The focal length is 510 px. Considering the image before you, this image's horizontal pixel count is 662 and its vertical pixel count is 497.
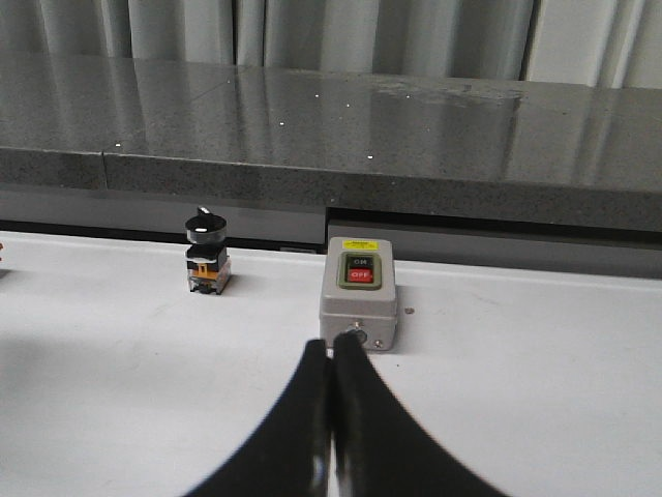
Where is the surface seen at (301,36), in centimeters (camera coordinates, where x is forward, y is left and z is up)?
(108.5, 5.6, 42.3)

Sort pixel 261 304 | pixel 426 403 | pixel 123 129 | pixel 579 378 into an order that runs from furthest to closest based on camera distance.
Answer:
pixel 123 129 > pixel 261 304 > pixel 579 378 > pixel 426 403

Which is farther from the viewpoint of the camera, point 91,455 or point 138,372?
point 138,372

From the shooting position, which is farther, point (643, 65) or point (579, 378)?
point (643, 65)

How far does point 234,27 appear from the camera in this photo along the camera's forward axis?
3.480 ft

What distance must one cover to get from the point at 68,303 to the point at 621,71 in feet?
3.41

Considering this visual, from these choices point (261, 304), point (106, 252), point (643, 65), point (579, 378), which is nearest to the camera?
point (579, 378)

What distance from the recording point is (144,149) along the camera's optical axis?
1.717 ft

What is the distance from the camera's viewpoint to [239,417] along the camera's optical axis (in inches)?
13.23

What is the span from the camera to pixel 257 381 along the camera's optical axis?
36.6 cm

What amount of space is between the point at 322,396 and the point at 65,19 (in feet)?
4.08

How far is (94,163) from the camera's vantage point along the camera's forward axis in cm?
51.2

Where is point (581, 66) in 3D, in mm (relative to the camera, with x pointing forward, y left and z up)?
(1016, -502, 335)

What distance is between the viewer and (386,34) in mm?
1068

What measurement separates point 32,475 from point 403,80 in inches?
34.47

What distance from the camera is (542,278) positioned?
20.30 inches

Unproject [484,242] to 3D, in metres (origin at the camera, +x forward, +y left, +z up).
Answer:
(0.523, -0.161, -0.006)

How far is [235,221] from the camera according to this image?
0.54 m

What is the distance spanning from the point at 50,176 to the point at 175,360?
26.9cm

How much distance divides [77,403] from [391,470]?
336 millimetres

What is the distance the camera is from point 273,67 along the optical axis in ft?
3.43

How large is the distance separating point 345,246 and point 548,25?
2.624 feet
